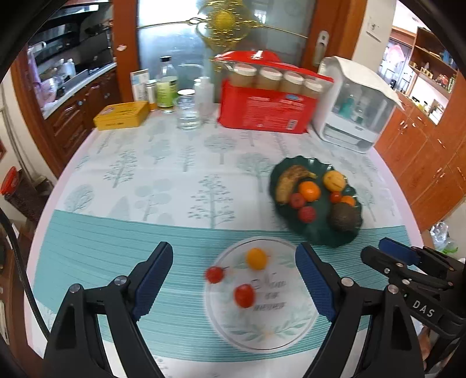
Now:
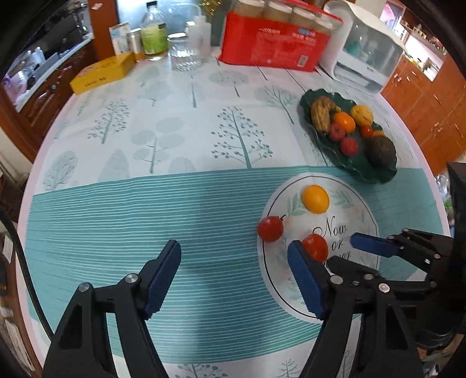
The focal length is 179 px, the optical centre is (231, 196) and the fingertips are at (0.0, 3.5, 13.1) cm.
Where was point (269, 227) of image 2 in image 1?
[214, 274]
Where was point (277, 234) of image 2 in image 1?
[218, 279]
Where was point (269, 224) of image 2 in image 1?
[214, 271]
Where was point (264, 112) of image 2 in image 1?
[239, 180]
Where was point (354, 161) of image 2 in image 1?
[312, 226]
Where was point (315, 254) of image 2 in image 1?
[244, 300]
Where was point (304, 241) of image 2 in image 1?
[237, 287]
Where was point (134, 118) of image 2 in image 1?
[140, 172]
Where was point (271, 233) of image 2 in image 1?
[214, 278]
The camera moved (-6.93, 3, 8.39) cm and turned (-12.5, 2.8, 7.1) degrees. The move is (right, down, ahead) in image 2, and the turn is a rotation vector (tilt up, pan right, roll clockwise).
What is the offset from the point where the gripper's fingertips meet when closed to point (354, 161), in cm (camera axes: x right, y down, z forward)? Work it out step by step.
Match in image 1: (312, 226)
Lens distortion: too large to triangulate
Depth ≈ 25.3 cm
Right of the camera ≈ 21.2 cm
Down from the camera ≈ -6.2 cm
From the fingertips = (right, down, depth) − fingertips = (21.2, -6.2, 25.3) − (0.0, 3.5, 13.1) = (21.2, -9.7, 12.2) cm
Is that point where the fingertips would close? no
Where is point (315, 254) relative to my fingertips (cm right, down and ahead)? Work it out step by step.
Match in image 1: (244, 300)
Lens distortion: too large to triangulate
Depth ≈ 16.7 cm
Right of the camera ≈ 8.8 cm
Down from the camera ≈ 6.0 cm
From the fingertips = (right, down, depth) − fingertips = (8.8, 6.0, 16.7) − (0.0, 3.5, 13.1) = (8.8, 2.5, 3.6) cm
Is that point where the fingertips would close? no
